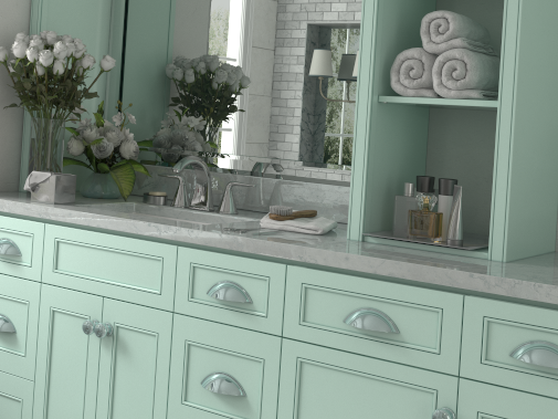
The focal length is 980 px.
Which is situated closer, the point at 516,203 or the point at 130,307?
the point at 516,203

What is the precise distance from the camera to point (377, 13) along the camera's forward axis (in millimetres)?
3025

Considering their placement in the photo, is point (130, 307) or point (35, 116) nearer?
point (130, 307)

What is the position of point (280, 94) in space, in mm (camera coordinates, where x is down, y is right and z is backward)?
(-437, 5, -3728)

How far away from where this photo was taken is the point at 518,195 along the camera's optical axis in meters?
2.89

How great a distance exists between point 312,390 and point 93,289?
0.87 metres

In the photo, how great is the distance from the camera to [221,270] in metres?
3.02

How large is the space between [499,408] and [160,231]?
116 cm

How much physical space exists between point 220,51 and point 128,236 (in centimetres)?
97

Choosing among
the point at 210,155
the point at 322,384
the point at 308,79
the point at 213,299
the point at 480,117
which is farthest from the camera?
the point at 210,155

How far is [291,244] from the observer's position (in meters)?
2.88

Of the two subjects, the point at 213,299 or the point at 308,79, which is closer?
the point at 213,299

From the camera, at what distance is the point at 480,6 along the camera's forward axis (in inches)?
130

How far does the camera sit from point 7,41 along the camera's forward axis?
3.75 m

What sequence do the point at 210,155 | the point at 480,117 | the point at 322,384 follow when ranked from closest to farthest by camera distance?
1. the point at 322,384
2. the point at 480,117
3. the point at 210,155

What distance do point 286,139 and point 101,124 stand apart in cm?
75

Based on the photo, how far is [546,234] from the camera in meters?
3.13

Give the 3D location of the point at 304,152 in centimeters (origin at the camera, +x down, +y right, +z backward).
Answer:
(-22, 9, -368)

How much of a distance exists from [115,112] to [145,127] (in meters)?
0.17

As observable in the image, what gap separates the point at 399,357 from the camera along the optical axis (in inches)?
107

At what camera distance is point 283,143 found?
3.73 m

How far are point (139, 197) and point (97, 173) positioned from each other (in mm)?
248

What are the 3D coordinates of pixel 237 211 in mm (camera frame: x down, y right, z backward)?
(8, -156, -3651)
